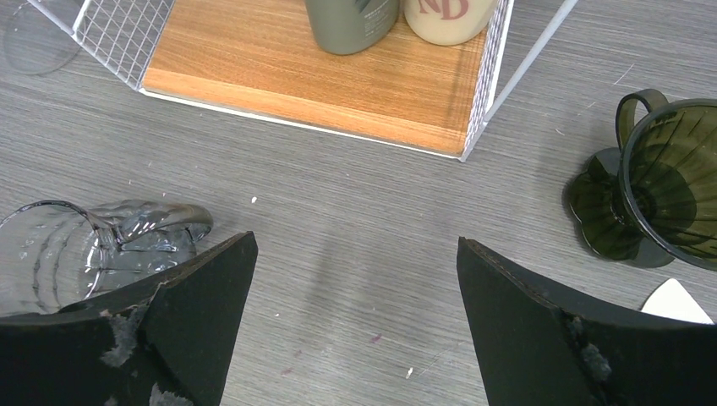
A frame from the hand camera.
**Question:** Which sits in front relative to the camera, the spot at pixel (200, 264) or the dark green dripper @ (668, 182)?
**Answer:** the spot at pixel (200, 264)

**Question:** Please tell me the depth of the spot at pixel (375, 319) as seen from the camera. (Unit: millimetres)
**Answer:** 287 millimetres

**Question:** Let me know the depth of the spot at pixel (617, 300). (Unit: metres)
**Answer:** 0.280 metres

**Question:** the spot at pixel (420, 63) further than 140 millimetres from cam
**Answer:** yes

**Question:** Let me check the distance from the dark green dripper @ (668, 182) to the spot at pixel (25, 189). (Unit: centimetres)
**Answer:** 53.3 centimetres

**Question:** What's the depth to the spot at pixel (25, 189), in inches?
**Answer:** 12.8 inches

